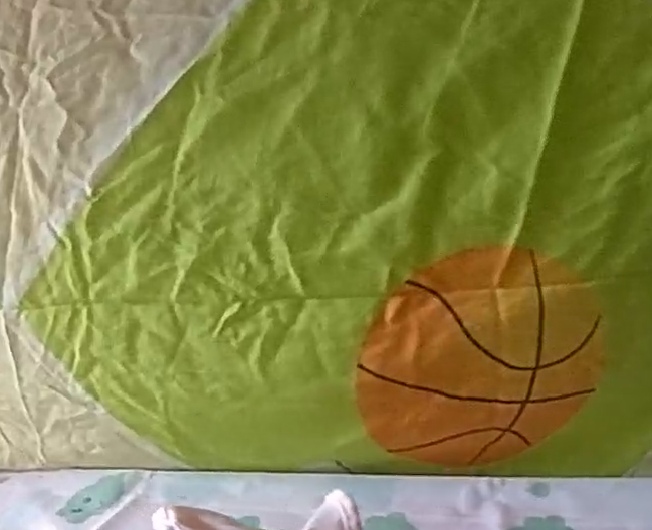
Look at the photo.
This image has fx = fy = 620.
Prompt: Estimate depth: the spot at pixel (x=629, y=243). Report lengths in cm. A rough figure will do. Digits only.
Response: 31

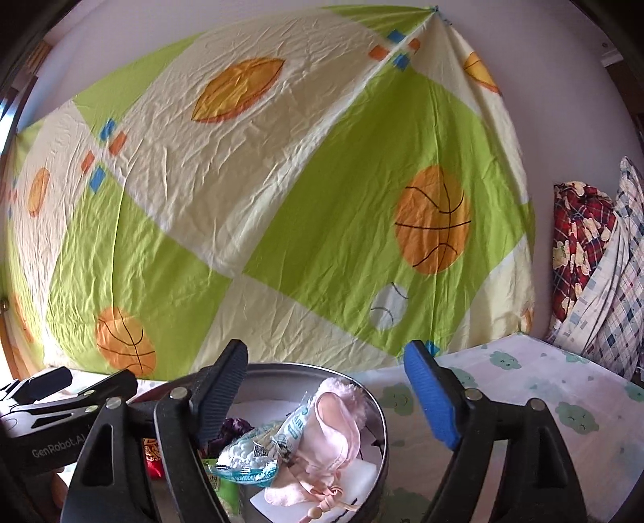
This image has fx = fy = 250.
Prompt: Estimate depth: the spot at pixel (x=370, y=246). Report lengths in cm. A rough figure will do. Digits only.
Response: 35

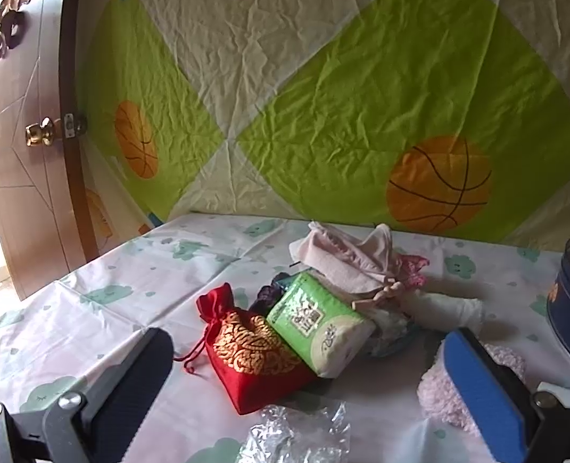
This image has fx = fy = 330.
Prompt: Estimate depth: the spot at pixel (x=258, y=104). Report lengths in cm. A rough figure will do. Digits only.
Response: 45

